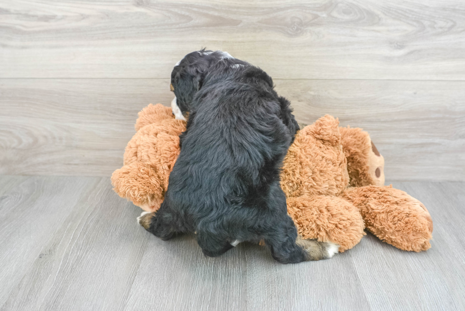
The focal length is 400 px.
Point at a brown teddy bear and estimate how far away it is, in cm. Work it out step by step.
Position in the image: (308, 182)
Endpoints: (125, 149), (427, 211)
Size in pixels = sqrt((427 - 125)^2 + (211 - 149)^2) = 308 px
Actual size ≈ 51.2 cm
Depth = focal length * actual size / size in pixels = 400 * 51.2 / 308 = 66.5 cm
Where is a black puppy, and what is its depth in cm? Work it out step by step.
Position in the image: (230, 161)
Endpoints: (211, 51), (244, 239)
Size in pixels = sqrt((244 - 211)^2 + (239 - 51)^2) = 191 px
Actual size ≈ 27.2 cm
Depth = focal length * actual size / size in pixels = 400 * 27.2 / 191 = 57.0 cm
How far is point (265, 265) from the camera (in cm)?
63.8
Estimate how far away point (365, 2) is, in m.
0.72
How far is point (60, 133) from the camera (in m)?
0.85
